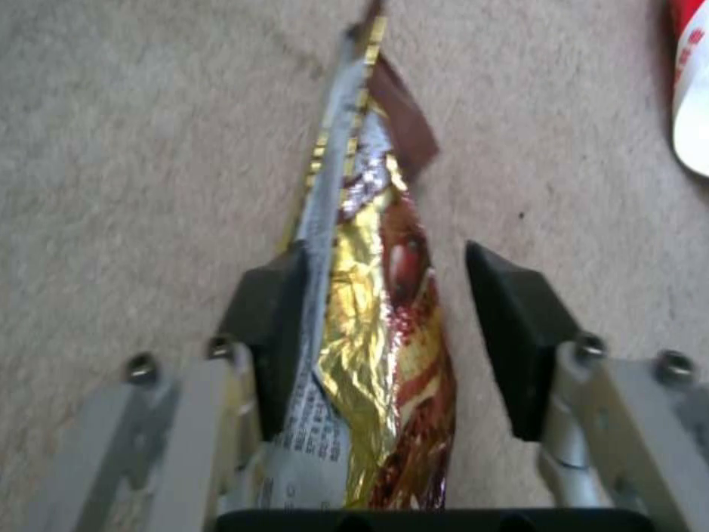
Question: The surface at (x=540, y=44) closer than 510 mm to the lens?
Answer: Yes

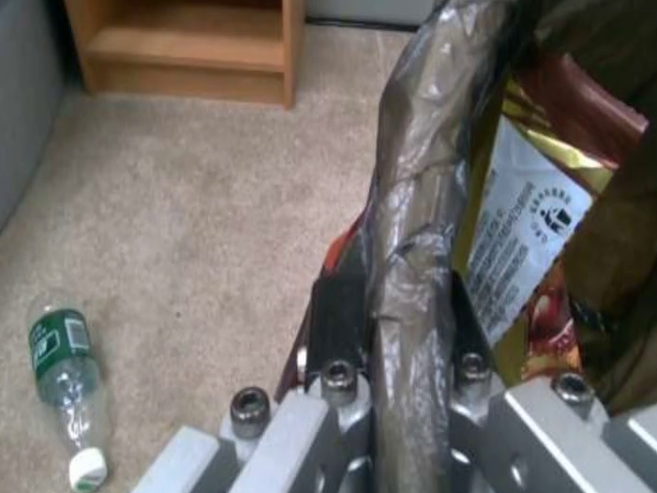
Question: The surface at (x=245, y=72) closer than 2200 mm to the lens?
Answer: Yes

